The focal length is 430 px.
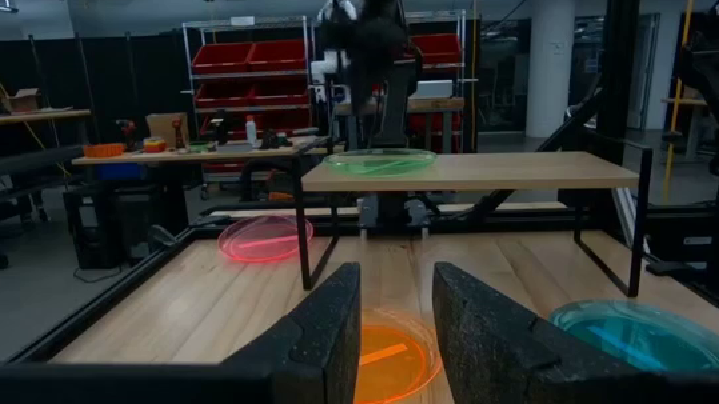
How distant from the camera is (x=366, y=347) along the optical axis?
44.3 cm

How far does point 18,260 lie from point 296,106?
8.025ft

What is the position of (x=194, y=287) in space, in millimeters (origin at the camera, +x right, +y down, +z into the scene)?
(-230, 119, 601)

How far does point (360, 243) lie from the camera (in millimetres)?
742

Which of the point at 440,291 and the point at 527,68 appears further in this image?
the point at 527,68

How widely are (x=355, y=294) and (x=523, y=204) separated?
0.843m

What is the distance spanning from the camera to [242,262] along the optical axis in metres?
0.685

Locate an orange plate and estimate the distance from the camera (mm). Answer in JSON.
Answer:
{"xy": [388, 355], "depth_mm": 427}

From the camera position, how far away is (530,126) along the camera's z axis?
453.6 cm

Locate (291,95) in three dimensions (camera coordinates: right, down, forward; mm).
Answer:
(-576, -904, 3700)

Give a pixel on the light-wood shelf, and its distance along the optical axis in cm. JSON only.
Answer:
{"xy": [468, 171], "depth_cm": 55.1}

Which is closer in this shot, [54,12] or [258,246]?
[258,246]

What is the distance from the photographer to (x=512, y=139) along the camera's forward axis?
4.420 meters

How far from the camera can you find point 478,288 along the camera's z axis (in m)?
0.088

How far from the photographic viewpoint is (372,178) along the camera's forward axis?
0.539m

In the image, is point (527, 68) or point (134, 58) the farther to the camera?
point (527, 68)

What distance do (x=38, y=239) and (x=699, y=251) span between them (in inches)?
177.67

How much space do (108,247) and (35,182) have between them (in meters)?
1.154

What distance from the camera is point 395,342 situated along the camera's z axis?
1.465 ft
